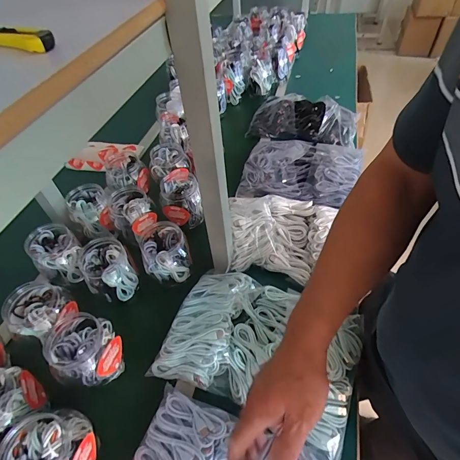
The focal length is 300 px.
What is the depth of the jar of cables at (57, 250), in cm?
70.9
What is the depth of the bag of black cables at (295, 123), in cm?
108.7
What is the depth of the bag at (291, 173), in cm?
92.4
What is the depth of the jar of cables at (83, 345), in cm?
56.4
